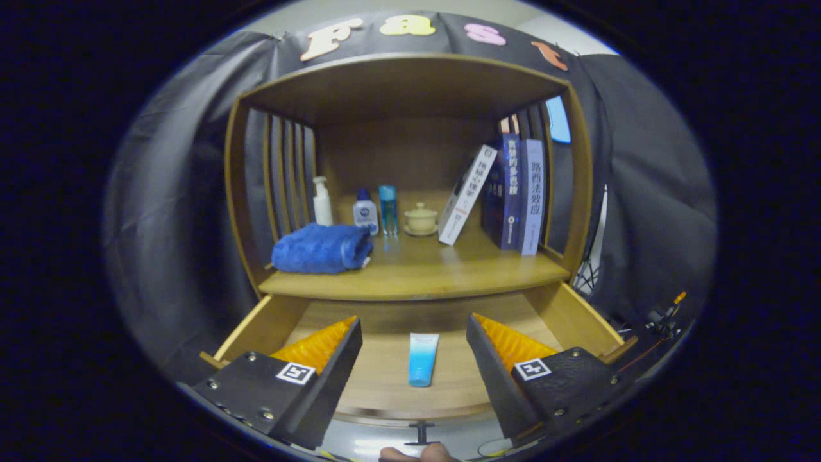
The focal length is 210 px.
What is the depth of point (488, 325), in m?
0.126
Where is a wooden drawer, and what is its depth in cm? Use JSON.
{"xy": [577, 317], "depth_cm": 23.0}
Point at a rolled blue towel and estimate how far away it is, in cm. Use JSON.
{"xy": [322, 248], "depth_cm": 31.9}
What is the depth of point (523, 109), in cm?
34.7
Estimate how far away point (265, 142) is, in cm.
27.7
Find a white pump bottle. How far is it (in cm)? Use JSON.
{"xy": [322, 202], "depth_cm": 47.1}
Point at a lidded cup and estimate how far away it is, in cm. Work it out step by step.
Location: (421, 219)
Endpoints: (404, 219), (437, 219)
Size in pixels = 437 − 404 = 33 px
Real size ≈ 7.9 cm
Distance = focal length × real size / size in pixels = 210 × 7.9 / 33 = 50.3 cm
